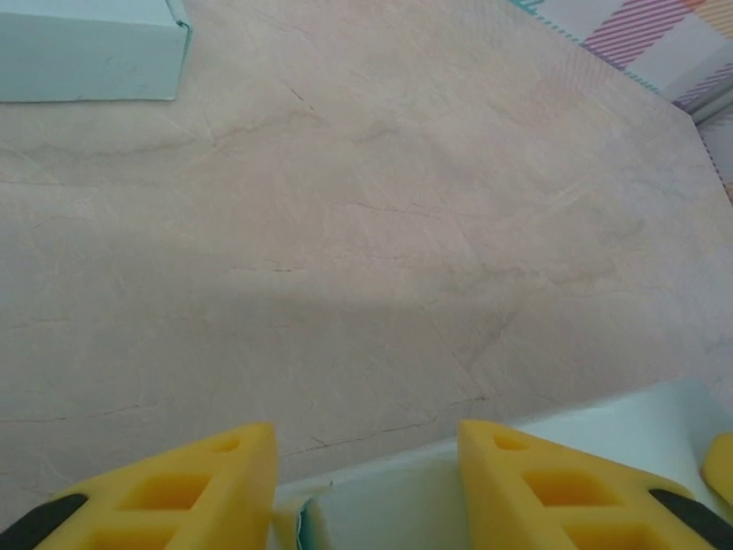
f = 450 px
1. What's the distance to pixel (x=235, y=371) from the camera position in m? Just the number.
0.183
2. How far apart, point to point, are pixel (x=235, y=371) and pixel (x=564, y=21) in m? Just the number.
0.581
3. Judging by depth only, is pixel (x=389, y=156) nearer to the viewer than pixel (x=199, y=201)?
No
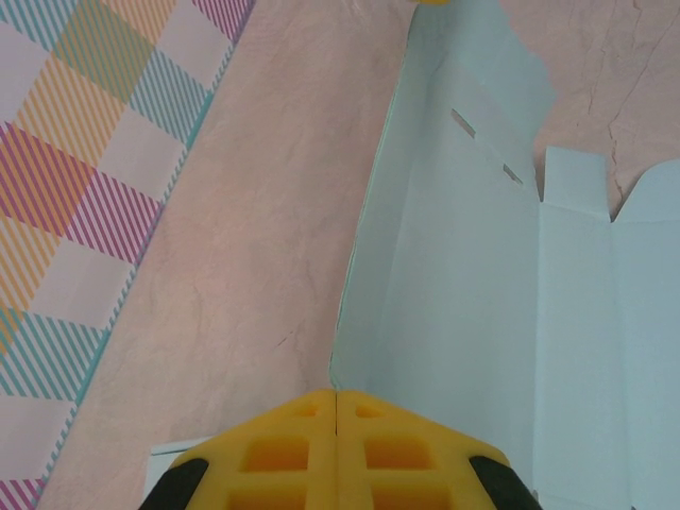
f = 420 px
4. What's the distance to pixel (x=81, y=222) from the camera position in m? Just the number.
0.477
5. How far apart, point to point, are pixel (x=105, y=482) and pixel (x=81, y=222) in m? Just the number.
0.278
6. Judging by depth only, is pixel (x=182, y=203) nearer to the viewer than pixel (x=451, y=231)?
No
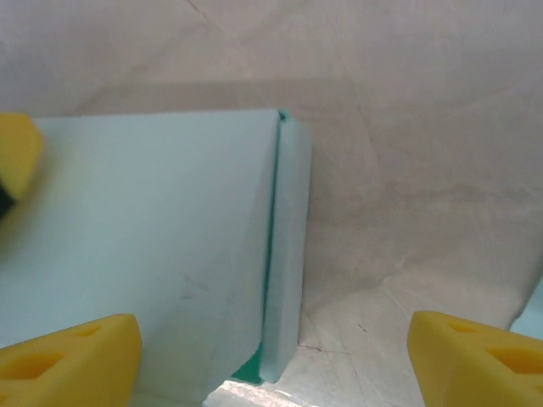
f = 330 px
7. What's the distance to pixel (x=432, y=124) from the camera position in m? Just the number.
0.148
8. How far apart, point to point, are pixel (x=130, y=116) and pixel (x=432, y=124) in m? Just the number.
0.136
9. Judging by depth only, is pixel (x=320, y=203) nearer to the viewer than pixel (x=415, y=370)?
No
